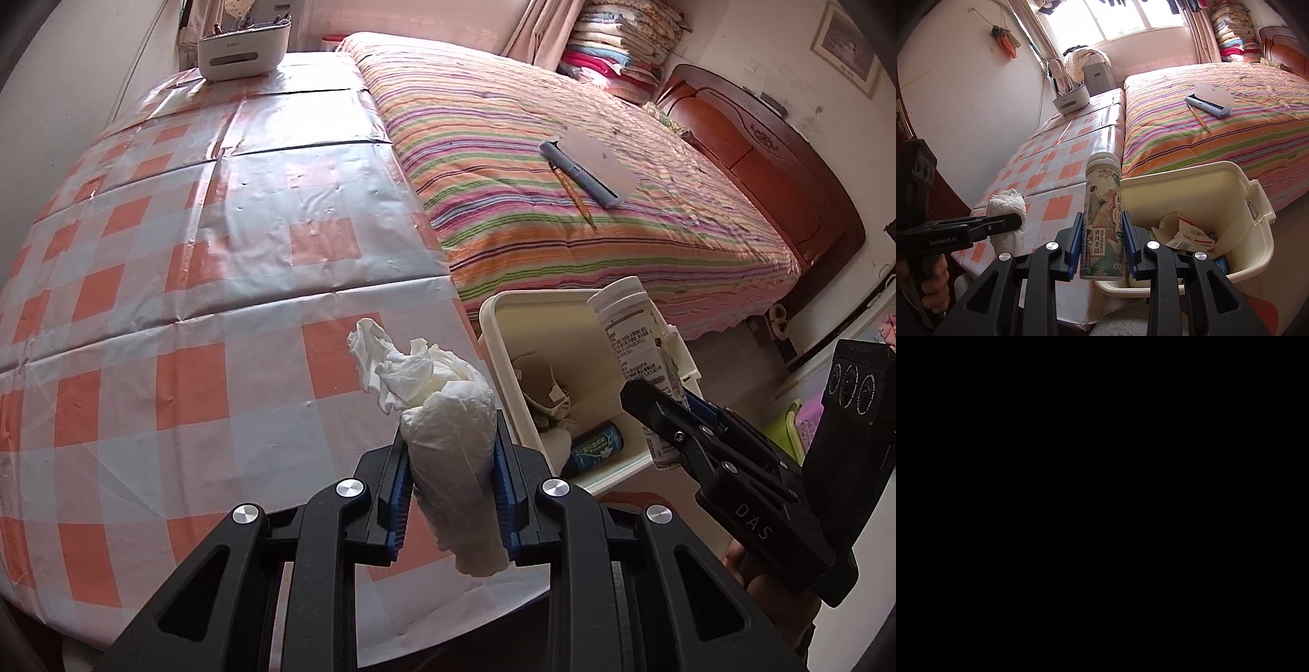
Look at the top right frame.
### Is the breadth of the upright tea bottle at (x=1103, y=222) smaller than 5 centimetres?
Yes.

### How far into the scene is the tissue at (x=1006, y=207), counting from the camera? Roughly is fine.
Roughly 15 centimetres.

### Estimate the camera's range to the upright tea bottle at (x=1103, y=222). Roughly is fine.
The upright tea bottle at (x=1103, y=222) sits about 10 centimetres away.

